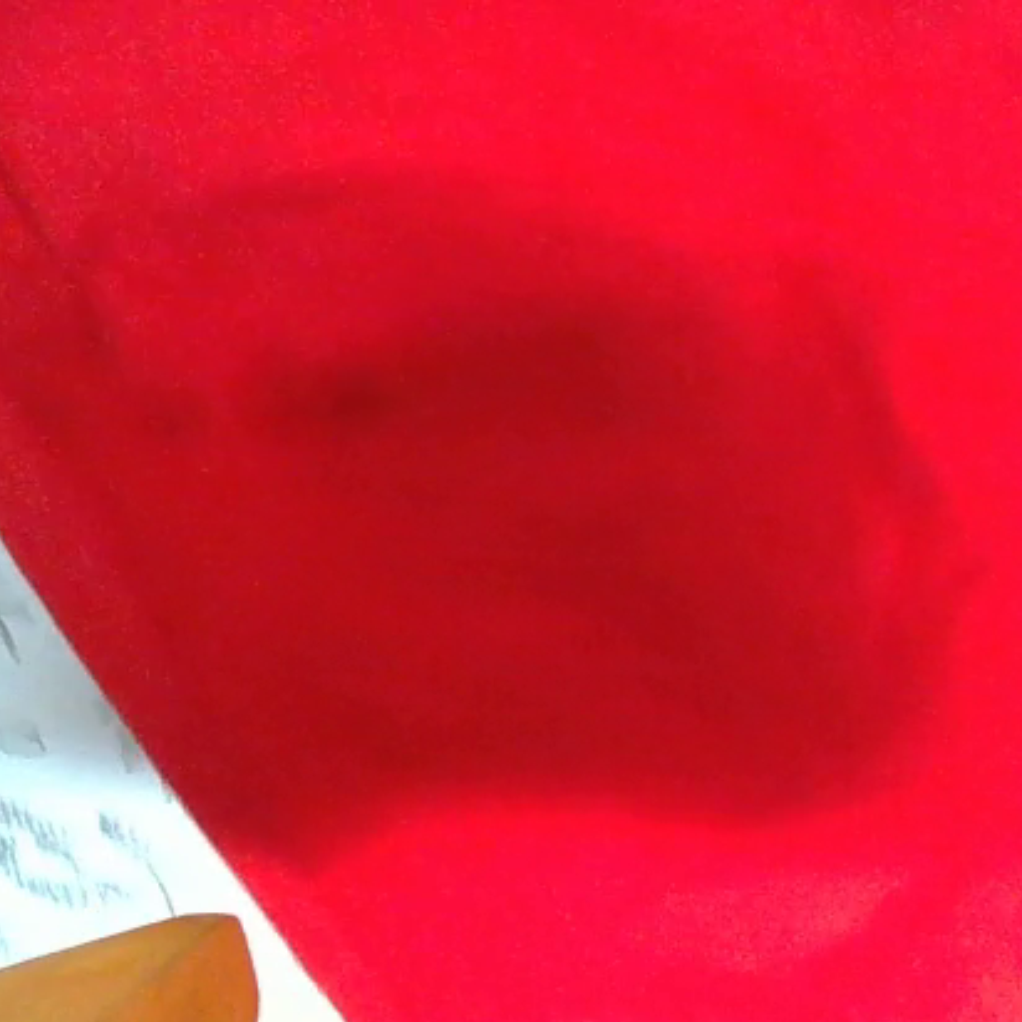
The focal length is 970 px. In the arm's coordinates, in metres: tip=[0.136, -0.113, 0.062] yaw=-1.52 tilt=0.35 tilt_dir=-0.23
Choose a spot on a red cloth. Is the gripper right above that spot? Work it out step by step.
Red cloth: at (700, 507)
Going straight down, the gripper lands at: (604, 783)
Offset right in the picture ≈ 0.015 m
Offset up in the picture ≈ 0.041 m
Picture right, in the arm's axes = (cos(yaw), sin(yaw)) = (cos(-1.52), sin(-1.52)) = (0.051, -0.999)
Picture up, in the arm's axes = (-sin(yaw), cos(yaw)) = (0.999, 0.051)
Move = offset right × picture right + offset up × picture up = 0.015 × (0.051, -0.999) + 0.041 × (0.999, 0.051) = (0.042, -0.013) m
Target = tip + move = (0.136, -0.113) + (0.042, -0.013) = (0.178, -0.126) m
Distance to move = √(0.042² + (-0.013)²) = 0.044 m
Lined up (within 0.02 m)? 0.044 ≥ 0.02, so no
